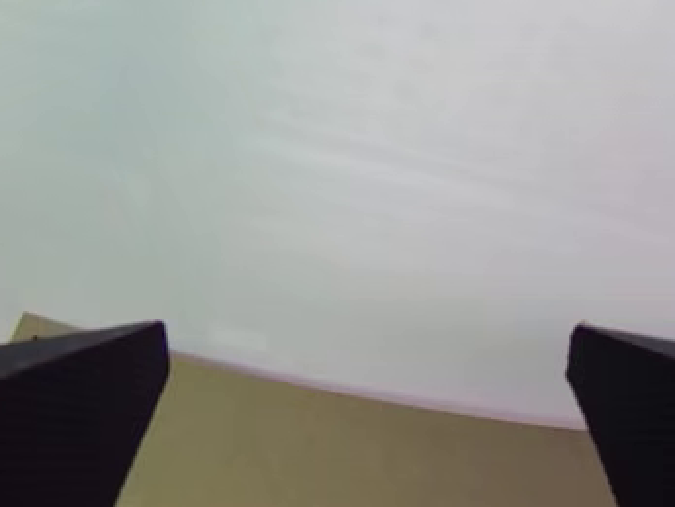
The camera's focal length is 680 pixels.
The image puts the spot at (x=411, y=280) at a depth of 61 cm.
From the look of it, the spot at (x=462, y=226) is 57 cm from the camera.
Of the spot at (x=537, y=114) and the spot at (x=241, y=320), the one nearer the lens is the spot at (x=537, y=114).
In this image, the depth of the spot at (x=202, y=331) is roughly 65 cm.
